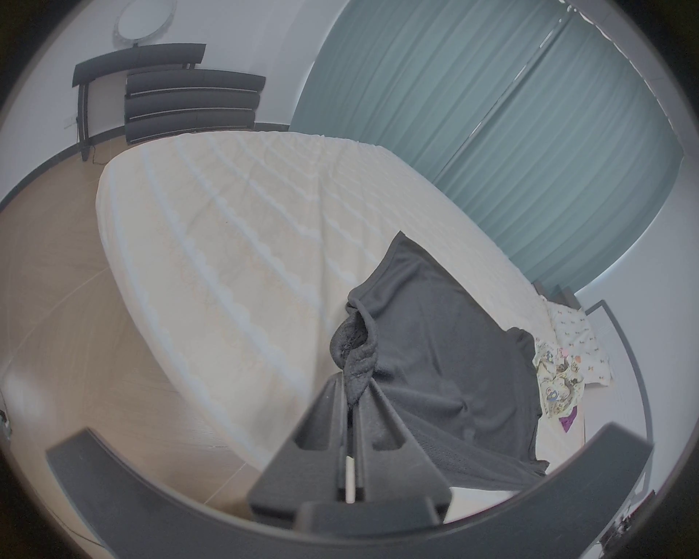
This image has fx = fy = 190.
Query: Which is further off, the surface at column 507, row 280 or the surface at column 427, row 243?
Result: The surface at column 507, row 280
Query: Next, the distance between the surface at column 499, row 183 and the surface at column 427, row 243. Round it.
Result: 1.31 metres
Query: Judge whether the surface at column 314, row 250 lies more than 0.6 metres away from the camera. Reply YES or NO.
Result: NO
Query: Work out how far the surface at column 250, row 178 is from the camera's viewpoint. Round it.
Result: 0.31 metres
